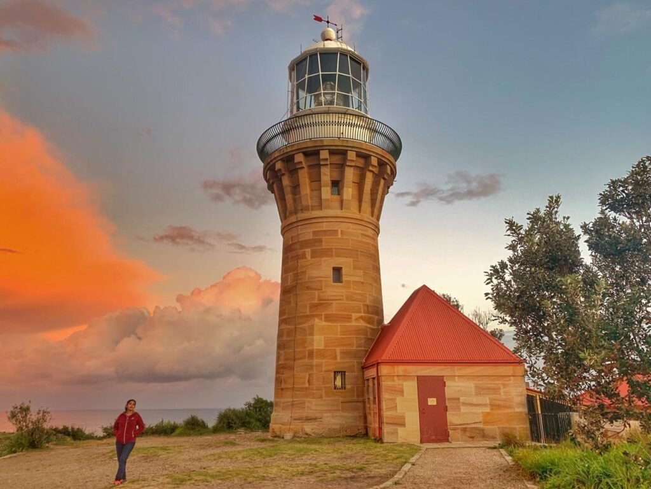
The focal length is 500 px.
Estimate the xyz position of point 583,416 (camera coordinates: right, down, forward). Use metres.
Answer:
(6.54, 4.35, 12.60)

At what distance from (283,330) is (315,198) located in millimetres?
6589

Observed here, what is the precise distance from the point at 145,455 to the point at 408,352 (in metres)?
10.3

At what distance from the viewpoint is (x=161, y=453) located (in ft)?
58.5

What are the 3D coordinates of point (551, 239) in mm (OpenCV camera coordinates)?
(6501, -137, 14320)

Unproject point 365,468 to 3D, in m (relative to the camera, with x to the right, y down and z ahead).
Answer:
(1.06, 5.90, 13.10)

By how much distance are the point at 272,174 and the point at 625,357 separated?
1816cm

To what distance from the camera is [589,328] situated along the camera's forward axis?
478 inches

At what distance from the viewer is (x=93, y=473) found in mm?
14211

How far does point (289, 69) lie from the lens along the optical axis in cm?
2808

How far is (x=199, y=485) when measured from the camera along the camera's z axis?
11.4m

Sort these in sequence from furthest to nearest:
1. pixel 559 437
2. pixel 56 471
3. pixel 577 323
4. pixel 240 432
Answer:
pixel 240 432
pixel 559 437
pixel 56 471
pixel 577 323

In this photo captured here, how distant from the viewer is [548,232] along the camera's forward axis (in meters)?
14.4

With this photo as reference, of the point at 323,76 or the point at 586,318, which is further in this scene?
the point at 323,76

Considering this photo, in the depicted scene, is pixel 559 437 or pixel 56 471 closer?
pixel 56 471

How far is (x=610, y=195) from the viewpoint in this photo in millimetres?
14125

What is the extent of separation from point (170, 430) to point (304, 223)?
1530 centimetres

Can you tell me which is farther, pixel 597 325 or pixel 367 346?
pixel 367 346

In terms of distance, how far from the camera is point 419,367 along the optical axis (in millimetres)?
19281

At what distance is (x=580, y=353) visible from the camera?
39.6ft

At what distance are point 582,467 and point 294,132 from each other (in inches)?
759

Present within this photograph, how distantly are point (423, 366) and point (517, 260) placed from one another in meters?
6.49

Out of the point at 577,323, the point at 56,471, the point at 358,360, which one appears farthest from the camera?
the point at 358,360
